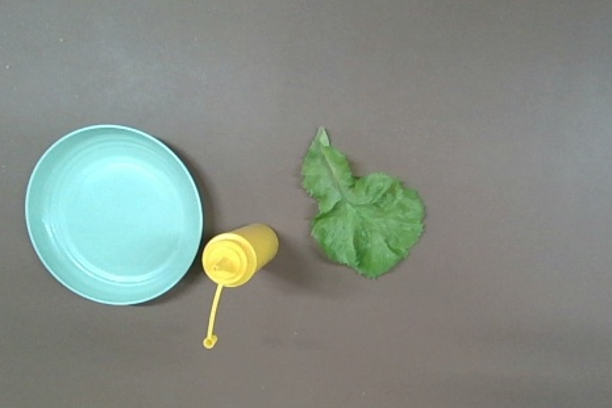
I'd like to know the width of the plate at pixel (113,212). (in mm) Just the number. 199
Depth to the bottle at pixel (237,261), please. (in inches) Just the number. 17.0
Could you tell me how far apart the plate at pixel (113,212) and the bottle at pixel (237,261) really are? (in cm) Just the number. 23.3
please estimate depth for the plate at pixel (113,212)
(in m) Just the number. 0.576
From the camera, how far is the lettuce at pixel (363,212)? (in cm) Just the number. 56.0
